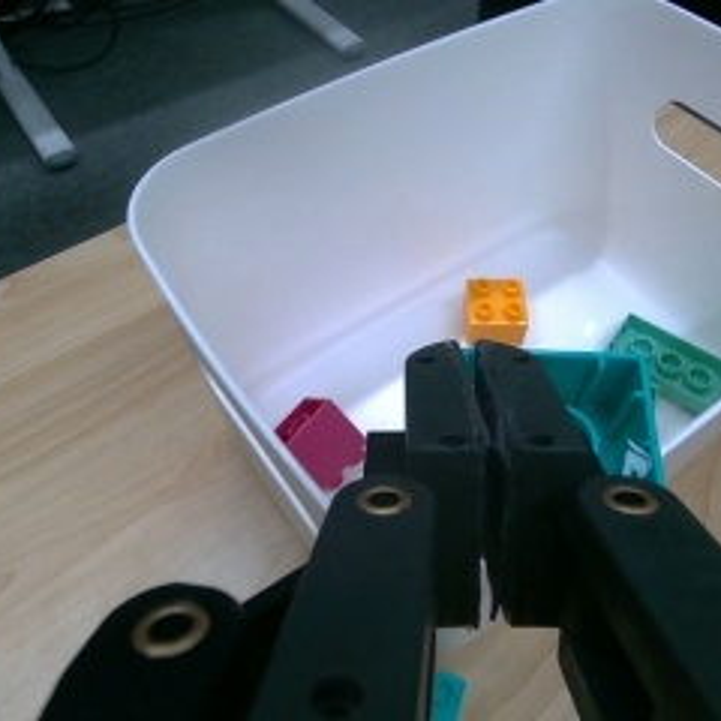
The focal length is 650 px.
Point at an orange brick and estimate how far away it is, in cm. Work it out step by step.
Location: (497, 313)
Edges: (467, 310), (527, 310)
Span in pixels = 527 - 467 = 60 px
Real span: about 3.2 cm
Distance = focal length * real span / span in pixels = 650 * 3.2 / 60 = 34.7 cm
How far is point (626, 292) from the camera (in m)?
0.384
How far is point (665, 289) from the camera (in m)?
0.372
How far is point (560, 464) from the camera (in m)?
0.079
